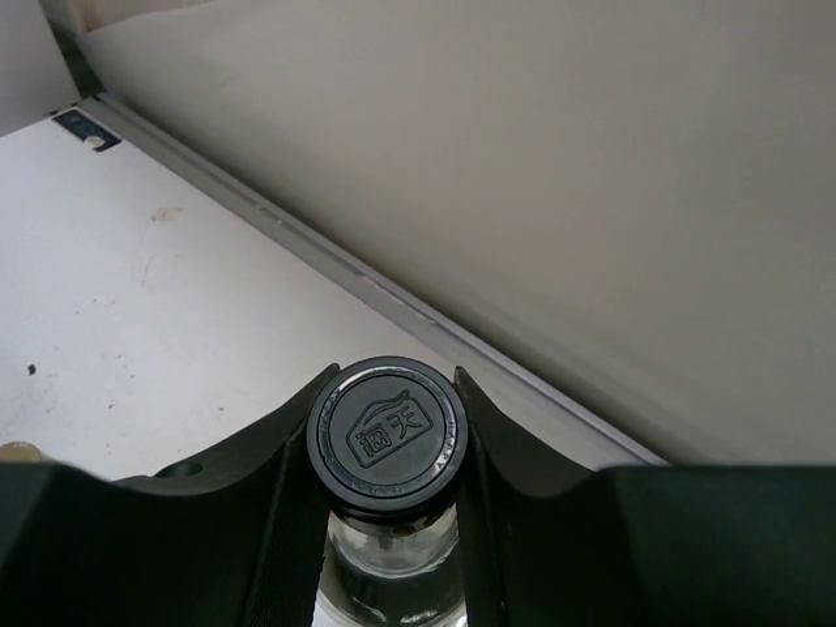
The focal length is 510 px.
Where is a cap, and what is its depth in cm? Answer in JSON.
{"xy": [387, 425], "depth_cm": 9.7}
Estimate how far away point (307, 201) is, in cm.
57.7
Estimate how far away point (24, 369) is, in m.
0.445
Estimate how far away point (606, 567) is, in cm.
3.6
